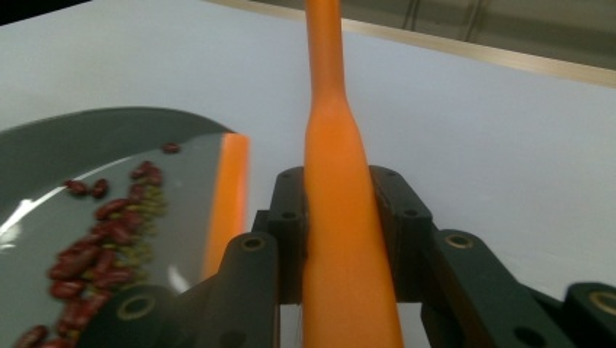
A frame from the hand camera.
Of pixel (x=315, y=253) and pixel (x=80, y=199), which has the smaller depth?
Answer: pixel (x=315, y=253)
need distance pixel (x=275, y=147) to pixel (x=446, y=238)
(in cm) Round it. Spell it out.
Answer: sixteen centimetres
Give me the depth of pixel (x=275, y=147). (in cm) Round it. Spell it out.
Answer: twenty-two centimetres
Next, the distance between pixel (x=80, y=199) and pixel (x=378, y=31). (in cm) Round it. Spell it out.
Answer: forty centimetres
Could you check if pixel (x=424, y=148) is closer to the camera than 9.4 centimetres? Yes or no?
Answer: no
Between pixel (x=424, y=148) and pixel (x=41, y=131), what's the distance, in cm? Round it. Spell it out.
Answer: twenty-four centimetres
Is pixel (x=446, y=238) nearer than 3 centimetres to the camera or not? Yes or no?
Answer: no
